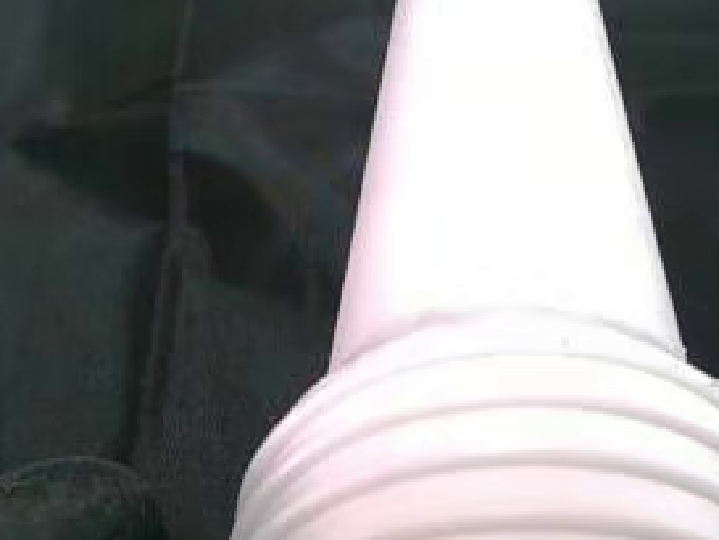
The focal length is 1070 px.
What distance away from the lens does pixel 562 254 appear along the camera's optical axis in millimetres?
91

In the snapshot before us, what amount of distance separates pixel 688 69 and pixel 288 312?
0.338ft

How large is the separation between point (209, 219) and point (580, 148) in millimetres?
76

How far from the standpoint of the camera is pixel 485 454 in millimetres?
66

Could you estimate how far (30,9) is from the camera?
222 millimetres

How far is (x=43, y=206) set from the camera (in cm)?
17.2

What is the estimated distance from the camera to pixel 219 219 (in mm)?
170

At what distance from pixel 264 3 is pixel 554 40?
4.40 inches

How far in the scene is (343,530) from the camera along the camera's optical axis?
6.5 cm

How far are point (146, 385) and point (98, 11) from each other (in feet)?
0.36

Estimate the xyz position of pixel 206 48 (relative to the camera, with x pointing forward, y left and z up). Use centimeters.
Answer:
(21.3, 3.0, 4.3)

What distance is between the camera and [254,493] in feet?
0.25

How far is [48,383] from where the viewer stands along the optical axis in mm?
142

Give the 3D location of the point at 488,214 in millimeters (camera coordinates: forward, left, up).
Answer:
(96, -12, 5)

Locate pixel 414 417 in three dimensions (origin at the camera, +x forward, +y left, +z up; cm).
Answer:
(7.0, -0.4, -1.0)

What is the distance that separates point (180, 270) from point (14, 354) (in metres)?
0.03

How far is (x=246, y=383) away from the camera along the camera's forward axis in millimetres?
142
